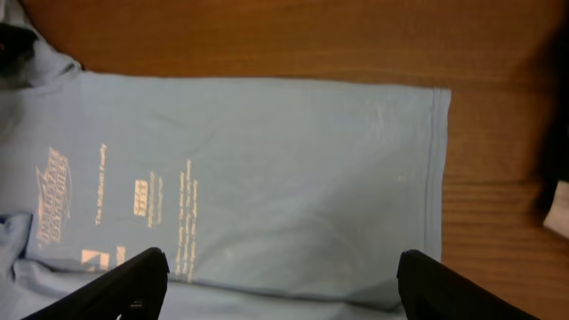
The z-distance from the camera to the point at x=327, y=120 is 30.0 cm.
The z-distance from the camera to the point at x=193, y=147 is 33.4 cm.
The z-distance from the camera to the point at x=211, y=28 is 34.9 cm.
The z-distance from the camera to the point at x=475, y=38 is 27.5 cm.
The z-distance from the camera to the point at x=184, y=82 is 34.8 cm.
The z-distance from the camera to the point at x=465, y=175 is 26.3 cm.
